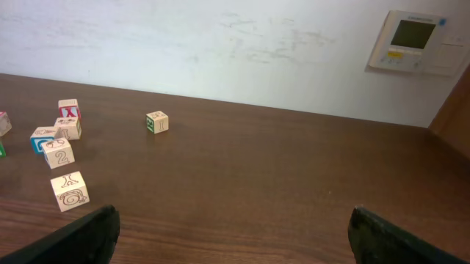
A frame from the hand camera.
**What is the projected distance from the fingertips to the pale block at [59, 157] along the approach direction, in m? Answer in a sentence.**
The along-axis distance from the fingertips to the pale block at [59, 157] works out to 0.216 m.

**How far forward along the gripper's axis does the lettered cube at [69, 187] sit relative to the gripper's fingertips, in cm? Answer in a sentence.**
The axial distance from the jaws to the lettered cube at [69, 187] is 14.8 cm.

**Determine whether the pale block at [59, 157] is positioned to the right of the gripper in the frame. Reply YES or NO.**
NO

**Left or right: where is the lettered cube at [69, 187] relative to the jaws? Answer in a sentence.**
To grasp the lettered cube at [69, 187], the jaws have to slide left.

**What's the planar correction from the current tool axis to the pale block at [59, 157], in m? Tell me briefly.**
Go 0.247 m to the left and 0.102 m down.

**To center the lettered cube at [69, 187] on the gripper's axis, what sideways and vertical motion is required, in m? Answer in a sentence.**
It's 0.190 m to the left and 0.101 m down in the gripper's frame.

